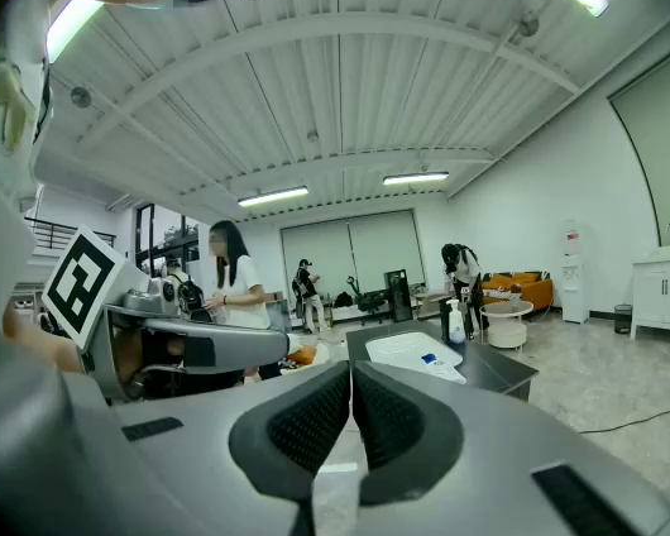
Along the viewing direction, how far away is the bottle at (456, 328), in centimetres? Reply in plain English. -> Looks like 65 cm.
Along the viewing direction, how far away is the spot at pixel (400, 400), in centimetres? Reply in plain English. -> Looks like 7 cm.
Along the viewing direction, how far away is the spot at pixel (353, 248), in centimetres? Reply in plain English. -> Looks like 485 cm.
